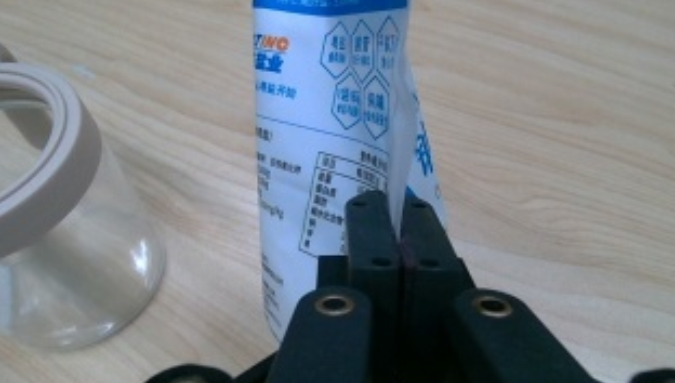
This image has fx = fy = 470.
What's the camera depth reading for the pouch at pixel x=338, y=117? (Unit: mm)
Approximately 126 mm.
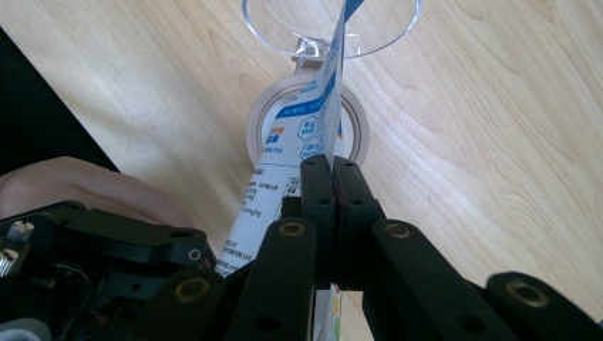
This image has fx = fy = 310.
What's the camera depth reading for the surface at x=40, y=44? (Unit: mm)
Approximately 260 mm.
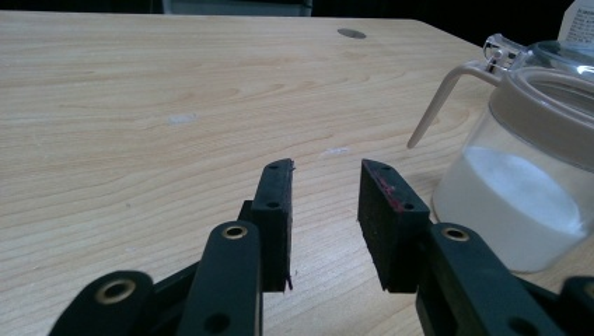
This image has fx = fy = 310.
What's the camera depth reading for the jar at pixel x=533, y=175? (Unit: mm)
Approximately 152 mm.
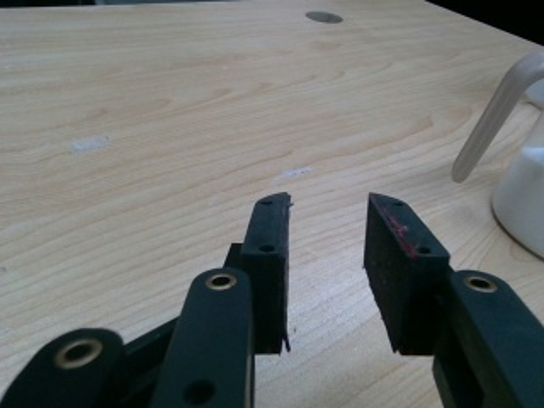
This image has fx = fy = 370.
What's the camera depth reading for the surface at x=148, y=345? (Unit: mm)
Approximately 65 mm.
